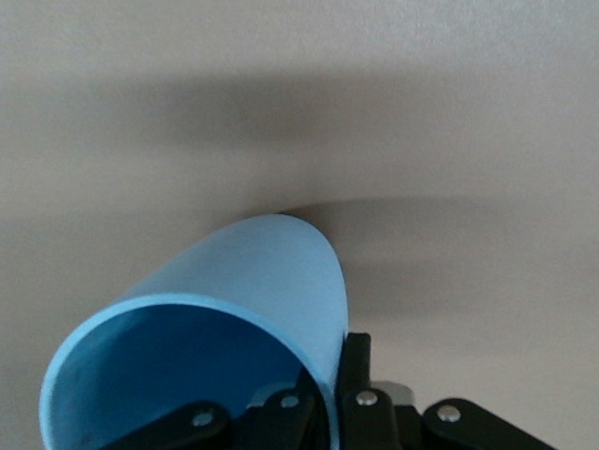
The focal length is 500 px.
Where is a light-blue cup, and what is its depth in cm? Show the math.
Position in the image: (246, 309)
Opposite edges: (69, 336), (339, 351)
Apparent size = sqrt((339 - 69)**2 + (351 - 336)**2) = 270 px
Actual size ~ 6.9 cm
Depth = focal length * actual size / apparent size = 500 * 6.9 / 270 = 12.8 cm
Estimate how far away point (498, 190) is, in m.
0.216
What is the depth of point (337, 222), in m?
0.222
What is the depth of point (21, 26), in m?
0.202
